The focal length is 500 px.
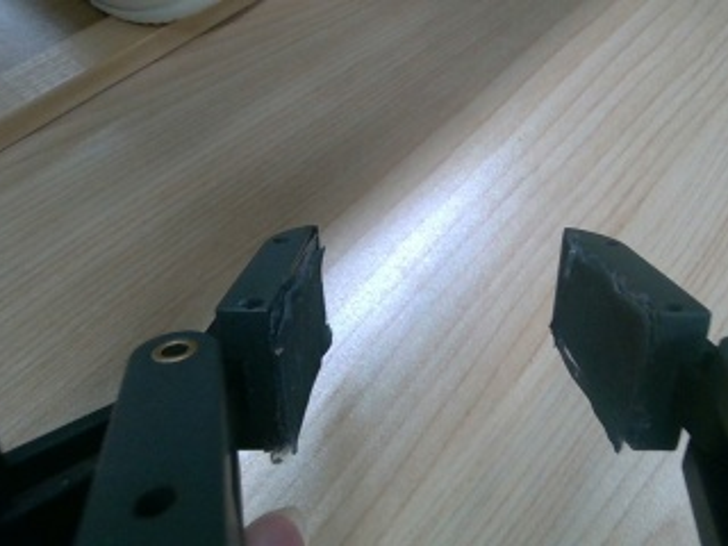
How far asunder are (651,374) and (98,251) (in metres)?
0.154

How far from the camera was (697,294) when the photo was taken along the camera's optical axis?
0.497ft

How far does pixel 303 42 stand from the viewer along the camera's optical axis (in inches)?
7.91

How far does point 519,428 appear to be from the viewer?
13.5 centimetres

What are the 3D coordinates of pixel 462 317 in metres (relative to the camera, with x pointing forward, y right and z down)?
(0.149, 0.031, 0.014)

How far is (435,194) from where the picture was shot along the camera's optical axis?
0.169 meters

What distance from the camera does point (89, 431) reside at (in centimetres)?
7.5

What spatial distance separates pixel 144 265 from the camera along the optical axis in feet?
0.517

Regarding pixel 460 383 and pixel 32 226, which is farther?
pixel 32 226

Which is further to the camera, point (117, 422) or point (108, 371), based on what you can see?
point (108, 371)

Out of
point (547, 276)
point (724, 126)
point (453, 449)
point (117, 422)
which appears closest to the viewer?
point (117, 422)

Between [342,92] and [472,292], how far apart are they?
0.093 meters

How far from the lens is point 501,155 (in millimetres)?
176

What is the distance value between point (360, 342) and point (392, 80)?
0.349 ft

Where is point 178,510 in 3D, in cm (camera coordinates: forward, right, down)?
(5.1, -1.9, 2.4)

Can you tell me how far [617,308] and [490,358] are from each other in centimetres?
6.7

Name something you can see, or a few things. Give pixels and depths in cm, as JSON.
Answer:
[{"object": "table", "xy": [472, 214], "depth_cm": 16.5}]

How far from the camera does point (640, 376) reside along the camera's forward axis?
0.243 ft
